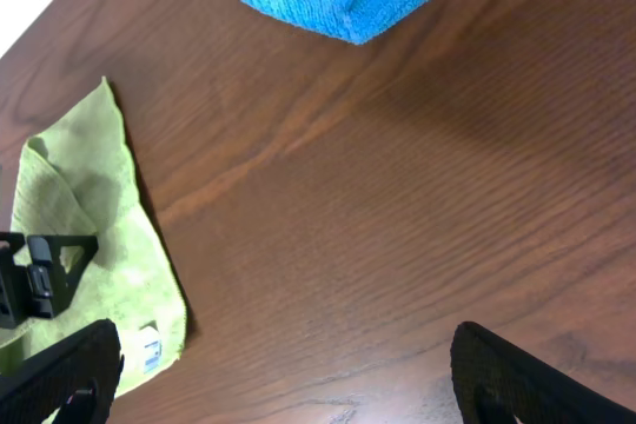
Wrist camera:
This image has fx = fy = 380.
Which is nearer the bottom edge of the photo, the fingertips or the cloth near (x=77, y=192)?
The fingertips
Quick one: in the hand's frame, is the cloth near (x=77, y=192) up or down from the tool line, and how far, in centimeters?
Down 7.5cm
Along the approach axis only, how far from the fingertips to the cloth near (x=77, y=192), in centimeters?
29.2cm
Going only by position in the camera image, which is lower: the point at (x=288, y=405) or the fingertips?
The point at (x=288, y=405)
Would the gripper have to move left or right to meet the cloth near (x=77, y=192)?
Left
